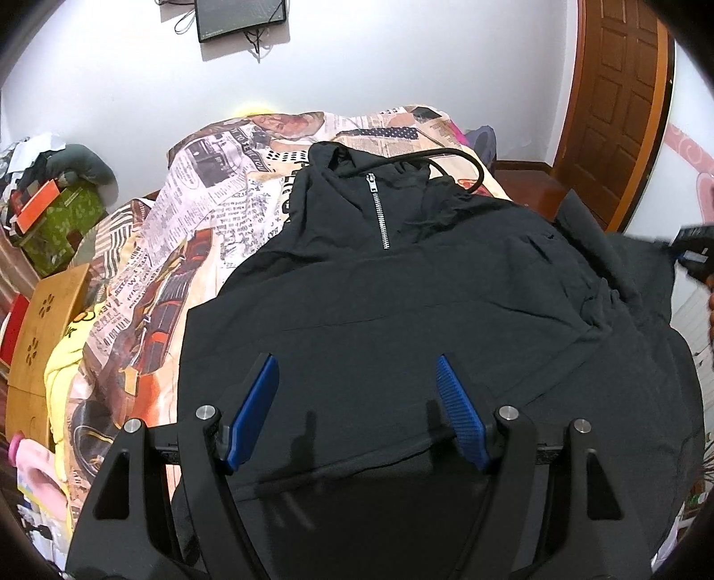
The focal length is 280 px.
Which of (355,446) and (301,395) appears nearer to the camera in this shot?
(355,446)

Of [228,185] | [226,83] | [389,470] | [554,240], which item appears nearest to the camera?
[389,470]

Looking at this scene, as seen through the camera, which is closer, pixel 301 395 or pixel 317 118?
pixel 301 395

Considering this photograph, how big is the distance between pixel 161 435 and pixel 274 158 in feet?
1.823

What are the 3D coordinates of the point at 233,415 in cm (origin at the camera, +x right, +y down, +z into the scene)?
(-3.9, 4.0, 7.4)

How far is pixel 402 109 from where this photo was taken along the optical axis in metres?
0.641

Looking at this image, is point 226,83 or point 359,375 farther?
point 226,83

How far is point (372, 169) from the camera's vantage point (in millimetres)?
316

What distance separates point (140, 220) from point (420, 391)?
3.052ft

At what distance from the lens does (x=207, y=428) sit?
0.066m

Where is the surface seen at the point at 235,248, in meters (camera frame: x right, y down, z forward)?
(-0.186, -0.062, 0.388)

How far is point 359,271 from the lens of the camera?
0.871 feet

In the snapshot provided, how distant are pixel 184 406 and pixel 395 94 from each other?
1.515 m

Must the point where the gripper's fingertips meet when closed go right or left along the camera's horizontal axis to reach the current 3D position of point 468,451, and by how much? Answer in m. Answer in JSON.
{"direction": "right", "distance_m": 0.035}

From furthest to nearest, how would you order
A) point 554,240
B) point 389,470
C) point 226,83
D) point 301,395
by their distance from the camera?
point 226,83, point 554,240, point 301,395, point 389,470

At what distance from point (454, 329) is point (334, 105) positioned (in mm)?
1341

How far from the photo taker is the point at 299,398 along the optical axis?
0.193m

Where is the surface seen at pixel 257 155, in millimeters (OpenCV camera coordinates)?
(-201, -269, 482)

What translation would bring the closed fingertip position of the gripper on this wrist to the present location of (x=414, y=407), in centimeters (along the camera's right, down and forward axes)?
(3.9, 4.6, 4.2)

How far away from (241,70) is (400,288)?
4.266ft

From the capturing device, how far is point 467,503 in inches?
4.49

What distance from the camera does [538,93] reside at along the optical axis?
1214mm

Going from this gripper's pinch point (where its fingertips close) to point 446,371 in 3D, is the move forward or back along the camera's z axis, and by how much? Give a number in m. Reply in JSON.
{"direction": "back", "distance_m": 0.029}

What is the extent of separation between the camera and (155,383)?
261 millimetres

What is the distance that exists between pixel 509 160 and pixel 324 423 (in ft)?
6.936

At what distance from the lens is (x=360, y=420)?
0.173 meters

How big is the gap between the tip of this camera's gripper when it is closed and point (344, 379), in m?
0.078
